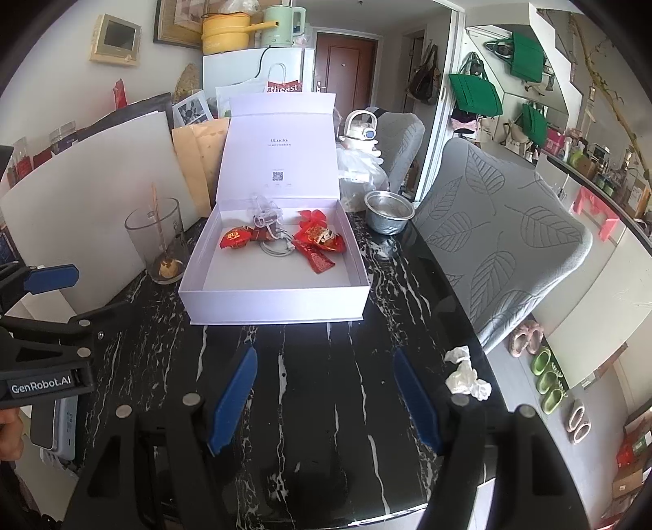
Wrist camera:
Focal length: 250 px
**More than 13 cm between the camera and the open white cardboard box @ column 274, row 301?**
Yep.

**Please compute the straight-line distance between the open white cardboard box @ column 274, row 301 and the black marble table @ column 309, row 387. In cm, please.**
~10.1 cm

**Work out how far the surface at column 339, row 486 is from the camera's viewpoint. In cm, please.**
I'd estimate 17.4 cm.

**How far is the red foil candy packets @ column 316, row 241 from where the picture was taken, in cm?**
It's roughly 37.9 cm from the lens.

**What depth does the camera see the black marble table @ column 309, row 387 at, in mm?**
About 250 mm.

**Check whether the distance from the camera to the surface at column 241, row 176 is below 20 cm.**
Nope.

